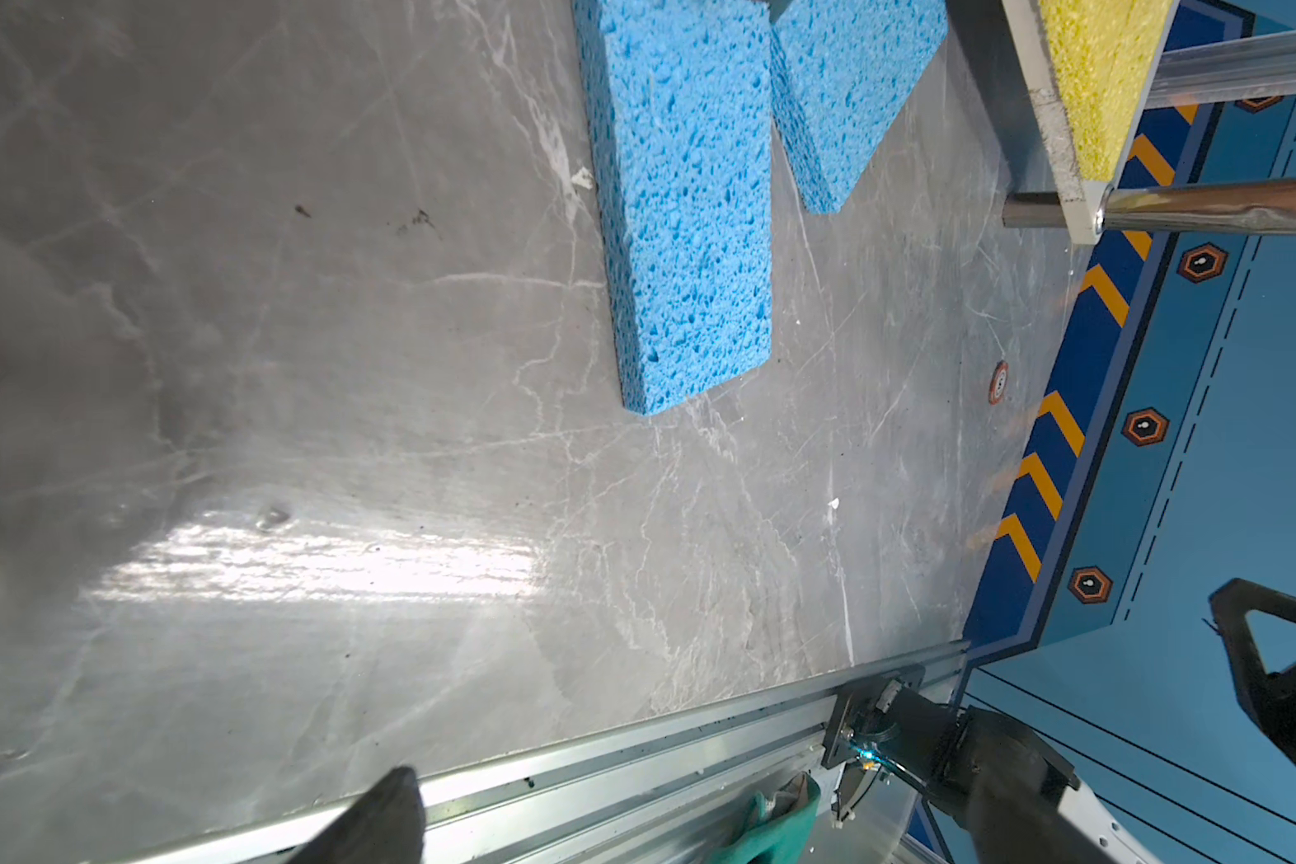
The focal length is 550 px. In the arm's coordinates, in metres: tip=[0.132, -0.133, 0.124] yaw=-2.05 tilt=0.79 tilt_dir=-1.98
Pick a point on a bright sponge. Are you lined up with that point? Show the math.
Bright sponge: at (672, 53)
Where the gripper would land if lowered vertically: (416, 543)
Gap right in the picture ~ 0.097 m
Gap up in the picture ~ 0.129 m
Picture right, in the arm's axes = (cos(yaw), sin(yaw)) = (cos(-2.05), sin(-2.05)) = (-0.461, -0.887)
Picture up, in the arm's axes = (-sin(yaw), cos(yaw)) = (0.887, -0.461)
Move = gap right * picture right + gap up * picture up = 0.097 * (-0.461, -0.887) + 0.129 * (0.887, -0.461) = (0.070, -0.146) m
Goal = tip + move = (0.132, -0.133) + (0.070, -0.146) = (0.202, -0.279) m
Length of the move = sqrt(0.070**2 + (-0.146)**2) = 0.162 m
Lined up (within 0.02 m)? 0.162 >= 0.02, so no
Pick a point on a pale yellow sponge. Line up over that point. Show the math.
Pale yellow sponge: at (1106, 32)
Where the gripper would land if lowered vertically: (416, 543)
Gap right in the picture ~ 0.310 m
Gap up in the picture ~ 0.159 m
Picture right, in the arm's axes = (cos(yaw), sin(yaw)) = (cos(-2.05), sin(-2.05)) = (-0.461, -0.887)
Picture up, in the arm's axes = (-sin(yaw), cos(yaw)) = (0.887, -0.461)
Move = gap right * picture right + gap up * picture up = 0.310 * (-0.461, -0.887) + 0.159 * (0.887, -0.461) = (-0.002, -0.348) m
Goal = tip + move = (0.132, -0.133) + (-0.002, -0.348) = (0.130, -0.481) m
Length of the move = sqrt((-0.002)**2 + (-0.348)**2) = 0.348 m
Lined up before moving (within 0.02 m)? 0.348 >= 0.02, so no
